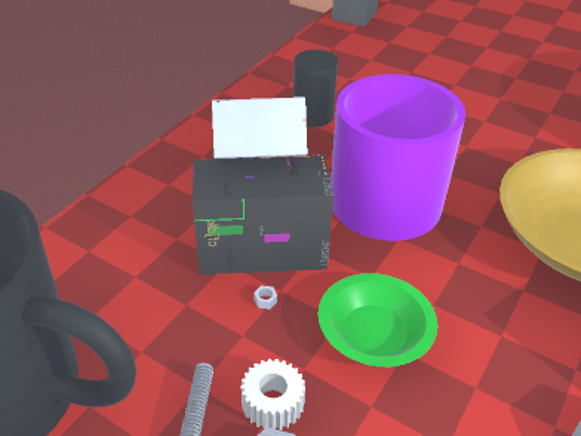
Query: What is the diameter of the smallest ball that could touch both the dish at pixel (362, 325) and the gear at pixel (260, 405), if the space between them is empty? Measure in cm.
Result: ~2.0 cm
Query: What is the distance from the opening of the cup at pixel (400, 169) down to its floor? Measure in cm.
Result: ~5.5 cm
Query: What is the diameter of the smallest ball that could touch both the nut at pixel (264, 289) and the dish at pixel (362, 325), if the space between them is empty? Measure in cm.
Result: ~2.2 cm
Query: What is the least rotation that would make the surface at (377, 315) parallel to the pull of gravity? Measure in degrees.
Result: ~90°
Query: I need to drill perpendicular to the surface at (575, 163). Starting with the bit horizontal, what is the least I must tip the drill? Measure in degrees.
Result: ~32°
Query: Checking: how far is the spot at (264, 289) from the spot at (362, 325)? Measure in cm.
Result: ~4.8 cm
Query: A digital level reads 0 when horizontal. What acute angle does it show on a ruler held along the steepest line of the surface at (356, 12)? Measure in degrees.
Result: ~90°
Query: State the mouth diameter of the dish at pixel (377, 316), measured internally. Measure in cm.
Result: ~4.2 cm
